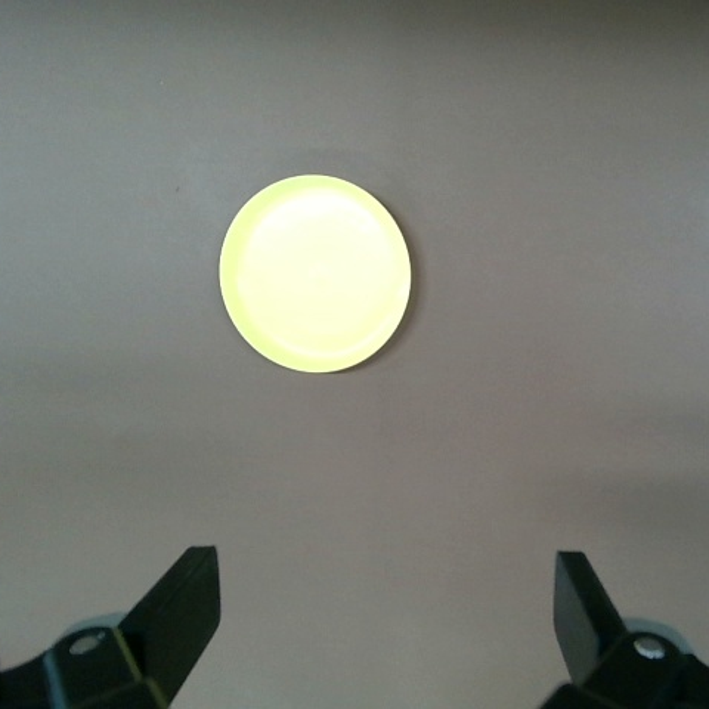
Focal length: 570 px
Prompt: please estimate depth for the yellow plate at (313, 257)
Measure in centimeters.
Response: The yellow plate at (313, 257) sits about 55.7cm away.

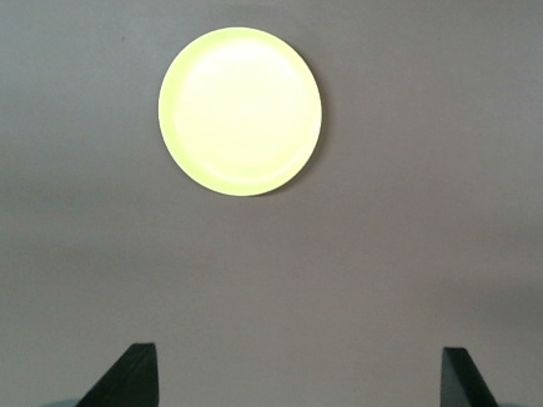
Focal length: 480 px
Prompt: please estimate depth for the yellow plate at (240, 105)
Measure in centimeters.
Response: The yellow plate at (240, 105) sits about 55.3cm away.

